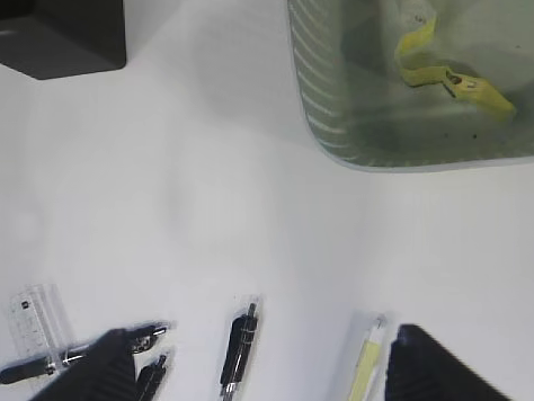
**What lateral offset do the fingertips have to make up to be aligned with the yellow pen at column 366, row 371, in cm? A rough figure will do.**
Right by 7 cm

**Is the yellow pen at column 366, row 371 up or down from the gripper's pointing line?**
Down

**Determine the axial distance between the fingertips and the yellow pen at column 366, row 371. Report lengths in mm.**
167 mm

